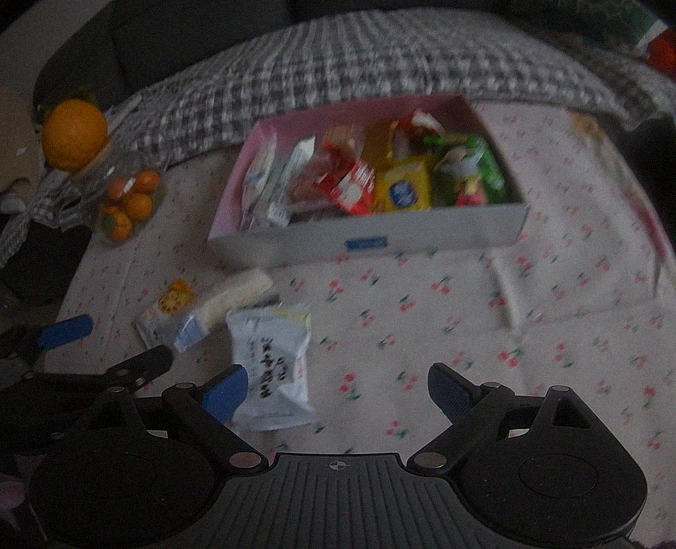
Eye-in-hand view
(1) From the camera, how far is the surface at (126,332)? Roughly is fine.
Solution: approx. 28 centimetres
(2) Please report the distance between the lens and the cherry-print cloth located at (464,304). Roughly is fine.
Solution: approx. 21 centimetres
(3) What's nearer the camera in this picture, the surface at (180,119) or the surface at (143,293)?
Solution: the surface at (143,293)
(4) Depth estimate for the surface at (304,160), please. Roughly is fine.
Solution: approx. 30 centimetres
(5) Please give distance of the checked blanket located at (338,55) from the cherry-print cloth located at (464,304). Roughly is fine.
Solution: approx. 37 centimetres
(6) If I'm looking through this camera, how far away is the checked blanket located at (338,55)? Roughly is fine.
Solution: approx. 35 centimetres
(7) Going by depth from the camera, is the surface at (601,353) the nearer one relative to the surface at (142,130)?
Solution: yes
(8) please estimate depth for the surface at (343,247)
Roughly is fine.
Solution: approx. 24 centimetres
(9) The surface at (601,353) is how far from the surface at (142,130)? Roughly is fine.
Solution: approx. 64 centimetres
